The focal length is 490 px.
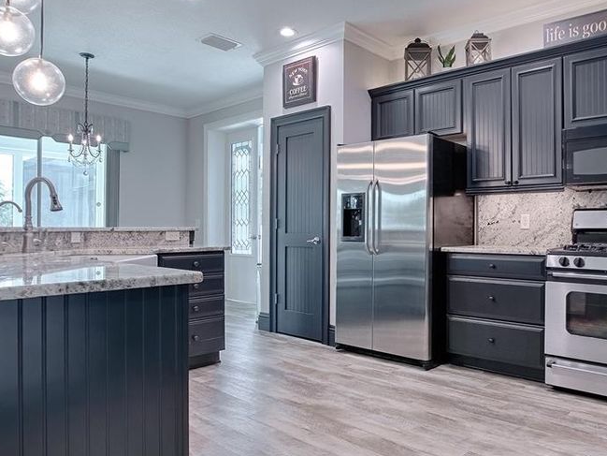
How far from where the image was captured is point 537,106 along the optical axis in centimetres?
349

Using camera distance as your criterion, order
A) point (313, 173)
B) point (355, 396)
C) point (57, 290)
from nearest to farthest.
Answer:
point (57, 290)
point (355, 396)
point (313, 173)

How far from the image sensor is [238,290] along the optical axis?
6.97 metres

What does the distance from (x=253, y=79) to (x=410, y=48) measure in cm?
236

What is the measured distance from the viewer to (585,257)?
2.87m

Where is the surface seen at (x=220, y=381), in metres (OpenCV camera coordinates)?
(-0.56, 1.06, 3.40)

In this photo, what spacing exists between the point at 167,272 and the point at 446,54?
3.72 meters

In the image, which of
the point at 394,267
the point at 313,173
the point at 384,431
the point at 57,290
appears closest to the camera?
the point at 57,290

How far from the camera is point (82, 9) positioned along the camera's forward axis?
14.4 feet

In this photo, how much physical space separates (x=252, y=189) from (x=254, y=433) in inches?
178

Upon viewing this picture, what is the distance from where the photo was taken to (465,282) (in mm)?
3555

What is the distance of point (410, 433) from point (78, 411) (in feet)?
5.31

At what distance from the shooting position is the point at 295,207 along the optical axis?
4.84 m

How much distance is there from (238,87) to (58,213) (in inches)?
109

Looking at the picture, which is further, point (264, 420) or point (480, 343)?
point (480, 343)

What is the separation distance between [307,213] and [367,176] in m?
0.87

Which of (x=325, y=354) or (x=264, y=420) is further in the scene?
(x=325, y=354)

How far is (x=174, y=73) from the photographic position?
19.7 ft

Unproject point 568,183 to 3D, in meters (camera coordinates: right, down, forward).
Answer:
(1.86, -0.31, 3.27)

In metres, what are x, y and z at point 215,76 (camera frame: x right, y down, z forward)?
(-1.01, -1.78, 6.08)

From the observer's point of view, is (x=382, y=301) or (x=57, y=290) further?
(x=382, y=301)

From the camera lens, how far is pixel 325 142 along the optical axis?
4.56m

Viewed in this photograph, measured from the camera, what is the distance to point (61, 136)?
21.3 ft
